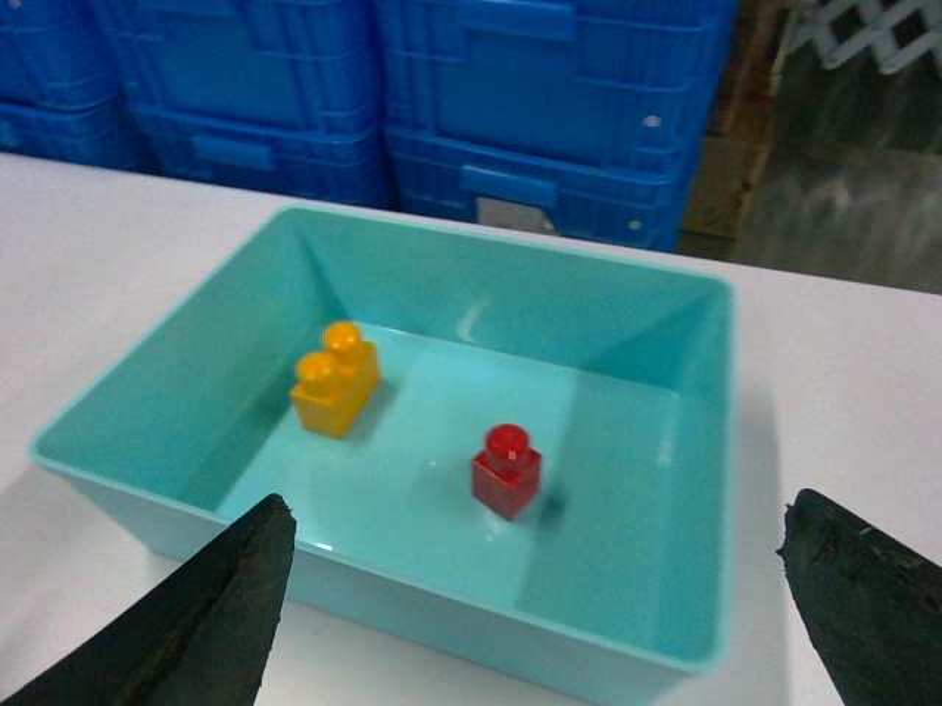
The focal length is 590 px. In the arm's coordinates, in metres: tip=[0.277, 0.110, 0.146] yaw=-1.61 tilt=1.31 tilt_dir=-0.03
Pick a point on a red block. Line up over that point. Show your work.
Red block: pixel (505, 469)
Spot straight below the gripper: below the picture
Offset right in the picture ≈ 0.001 m
Offset up in the picture ≈ 0.140 m
Picture right, in the arm's axes = (cos(yaw), sin(yaw)) = (cos(-1.61), sin(-1.61)) = (-0.039, -0.999)
Picture up, in the arm's axes = (-sin(yaw), cos(yaw)) = (0.999, -0.039)
Move = offset right · picture right + offset up · picture up = 0.001 · (-0.039, -0.999) + 0.140 · (0.999, -0.039) = (0.140, -0.006) m
Target = tip + move = (0.277, 0.110) + (0.140, -0.006) = (0.417, 0.104) m
Length of the move = √(0.140² + (-0.006)²) = 0.140 m
Lined up to begin with (within 0.02 m)? 0.140 ≥ 0.02, so no
